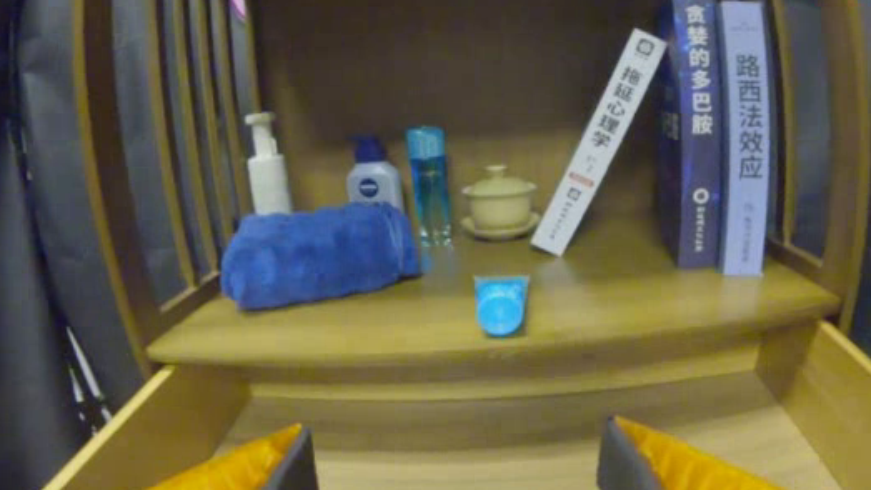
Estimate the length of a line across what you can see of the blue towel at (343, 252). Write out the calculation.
Actual size ≈ 17.0 cm
Opposite edges: (223, 266), (414, 244)
Size in the image = √((414 − 223)² + (266 − 244)²) = 192 px
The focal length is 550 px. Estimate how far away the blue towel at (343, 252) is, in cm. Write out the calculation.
Distance from the camera = focal length × actual size / size in the image = 550 × 17.0 / 192 = 48.7 cm
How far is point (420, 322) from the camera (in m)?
0.403
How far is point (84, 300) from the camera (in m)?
0.658
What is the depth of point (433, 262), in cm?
55.0
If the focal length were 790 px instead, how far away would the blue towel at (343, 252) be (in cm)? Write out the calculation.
Distance from the camera = focal length × actual size / size in the image = 790 × 17.0 / 192 = 69.9 cm
